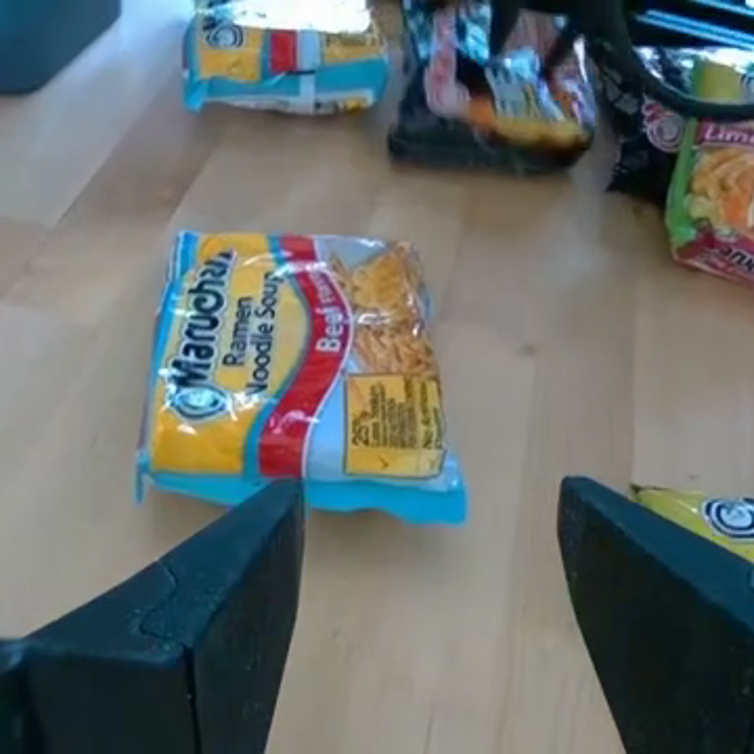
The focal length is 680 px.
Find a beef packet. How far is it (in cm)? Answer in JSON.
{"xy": [497, 116], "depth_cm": 36.6}
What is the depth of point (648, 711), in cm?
7.9
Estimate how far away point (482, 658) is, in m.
0.238
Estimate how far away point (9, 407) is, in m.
0.269
